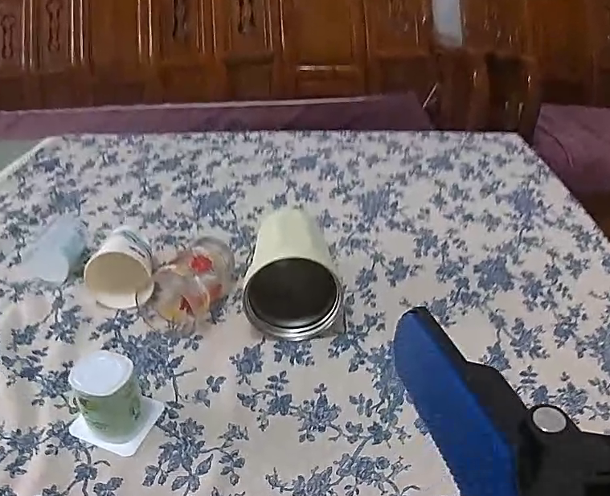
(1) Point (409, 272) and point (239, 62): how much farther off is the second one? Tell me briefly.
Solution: The camera's distance to point (239, 62) is greater than its distance to point (409, 272) by 93 cm.
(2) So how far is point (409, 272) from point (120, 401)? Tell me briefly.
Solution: Straight-line distance, point (409, 272) to point (120, 401): 34 cm.
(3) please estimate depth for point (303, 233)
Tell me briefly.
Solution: Point (303, 233) appears at a camera distance of 48 cm.
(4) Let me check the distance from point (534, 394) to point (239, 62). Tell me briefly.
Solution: The estimated distance from point (239, 62) to point (534, 394) is 137 cm.
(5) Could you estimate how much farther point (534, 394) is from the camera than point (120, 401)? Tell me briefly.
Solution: Seen from the camera, point (534, 394) lies further off than point (120, 401) by about 6 cm.
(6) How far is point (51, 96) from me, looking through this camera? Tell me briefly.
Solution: Along the camera's viewing axis, point (51, 96) is 156 cm out.
